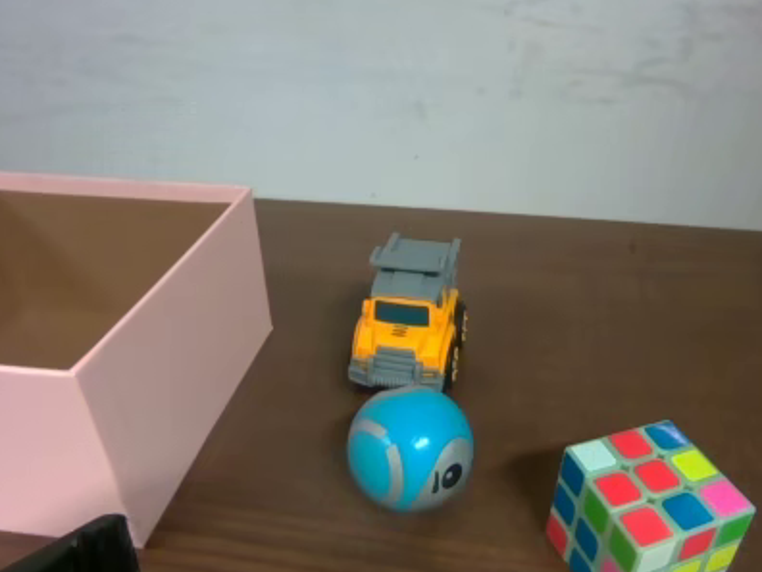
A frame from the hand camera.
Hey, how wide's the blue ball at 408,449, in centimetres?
~5.8 centimetres

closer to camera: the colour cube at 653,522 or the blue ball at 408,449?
the colour cube

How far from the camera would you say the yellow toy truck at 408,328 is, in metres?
~0.362 metres

